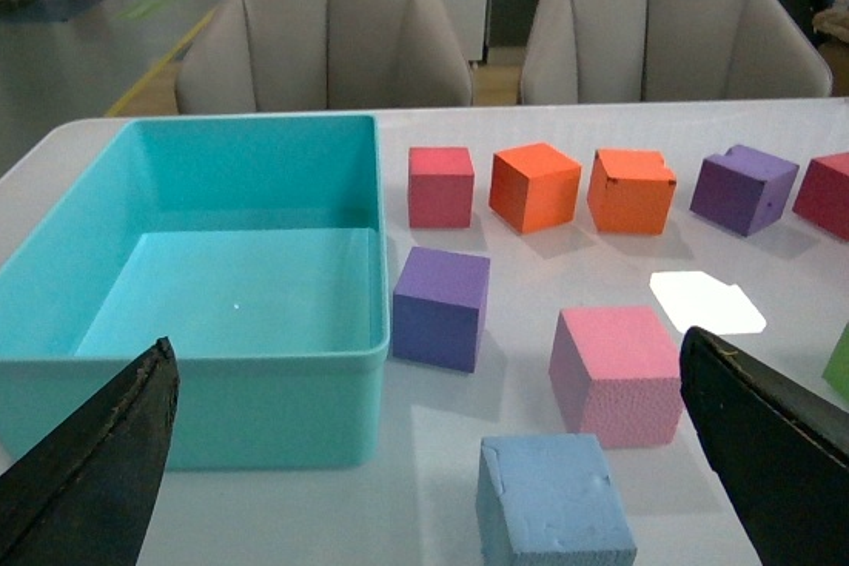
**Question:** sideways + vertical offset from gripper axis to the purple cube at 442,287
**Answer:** Right by 0.050 m / down by 0.186 m.

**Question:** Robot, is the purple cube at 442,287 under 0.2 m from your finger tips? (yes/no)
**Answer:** No.

